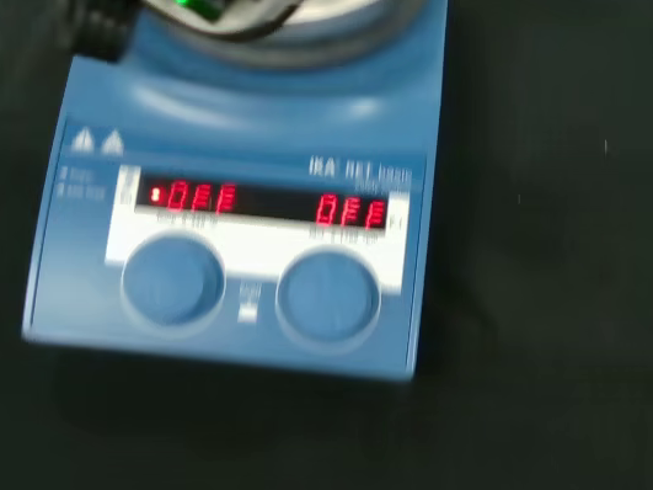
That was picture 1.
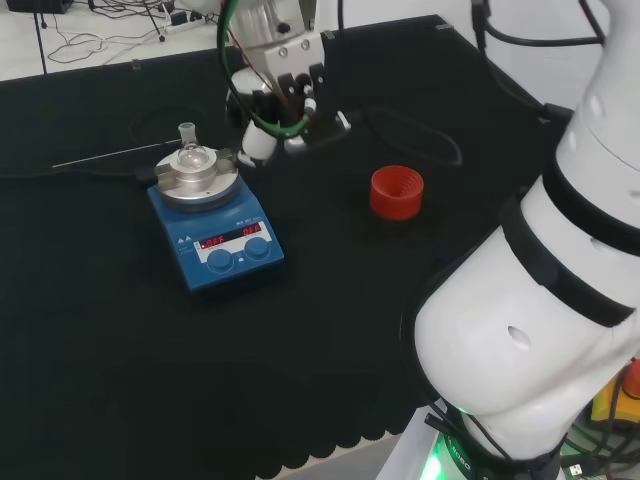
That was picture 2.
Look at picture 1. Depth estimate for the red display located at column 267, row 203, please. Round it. 30 centimeters
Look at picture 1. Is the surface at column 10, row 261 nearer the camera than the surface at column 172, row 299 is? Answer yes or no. no
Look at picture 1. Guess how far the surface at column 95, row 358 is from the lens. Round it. 32 centimeters
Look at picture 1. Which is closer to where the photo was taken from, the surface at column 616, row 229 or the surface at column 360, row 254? the surface at column 360, row 254
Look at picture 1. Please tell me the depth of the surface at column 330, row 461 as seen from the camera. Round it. 31 centimeters
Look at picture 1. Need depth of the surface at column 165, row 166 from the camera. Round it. 31 centimeters
